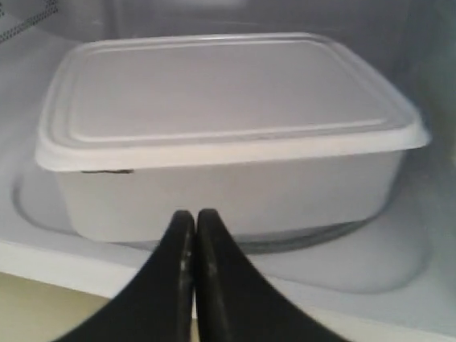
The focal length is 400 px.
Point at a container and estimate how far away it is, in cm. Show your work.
Position in the image: (276, 130)
Endpoints: (38, 145), (422, 124)
Size in the image = sqrt((422 - 38)^2 + (145 - 124)^2) = 385 px
True size: about 19.0 cm
Depth = focal length * true size / size in the image = 400 * 19.0 / 385 = 19.7 cm
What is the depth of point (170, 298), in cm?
7.2
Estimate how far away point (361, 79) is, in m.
0.235
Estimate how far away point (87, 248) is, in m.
0.220
